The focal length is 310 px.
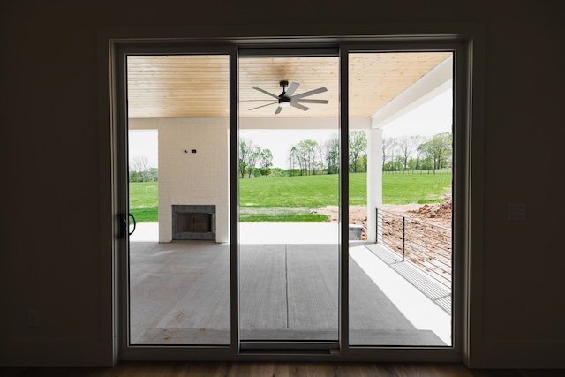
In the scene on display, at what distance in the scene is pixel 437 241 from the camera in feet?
12.8

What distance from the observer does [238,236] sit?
2174 millimetres

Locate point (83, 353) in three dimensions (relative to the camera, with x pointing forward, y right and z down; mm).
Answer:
(2062, -1318, 1093)

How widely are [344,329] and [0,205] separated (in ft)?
8.03

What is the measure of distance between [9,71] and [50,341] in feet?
5.92

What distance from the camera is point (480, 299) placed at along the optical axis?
2021mm

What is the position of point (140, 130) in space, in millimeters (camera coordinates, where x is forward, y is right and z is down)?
(2391, -1087, -447)

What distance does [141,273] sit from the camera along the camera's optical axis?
3.76 metres

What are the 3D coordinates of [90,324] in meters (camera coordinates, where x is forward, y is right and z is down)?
(2.08, -1.28, 0.91)

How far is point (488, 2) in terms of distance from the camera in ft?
6.52

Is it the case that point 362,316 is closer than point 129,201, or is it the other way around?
point 129,201

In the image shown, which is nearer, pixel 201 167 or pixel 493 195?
pixel 493 195

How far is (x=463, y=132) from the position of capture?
2076 millimetres

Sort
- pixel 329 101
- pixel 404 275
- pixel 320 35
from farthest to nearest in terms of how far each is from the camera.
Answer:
pixel 329 101 > pixel 404 275 > pixel 320 35

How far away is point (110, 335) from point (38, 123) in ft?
4.88

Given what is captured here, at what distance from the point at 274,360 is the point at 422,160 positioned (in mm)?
1929

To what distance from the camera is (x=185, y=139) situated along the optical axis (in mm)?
5281

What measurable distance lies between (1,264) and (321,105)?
4720mm

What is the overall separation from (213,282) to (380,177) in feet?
10.7

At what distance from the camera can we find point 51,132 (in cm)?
206

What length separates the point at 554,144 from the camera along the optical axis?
2.00 m

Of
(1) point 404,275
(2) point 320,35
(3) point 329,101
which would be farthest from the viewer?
(3) point 329,101

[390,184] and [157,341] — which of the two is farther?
[390,184]
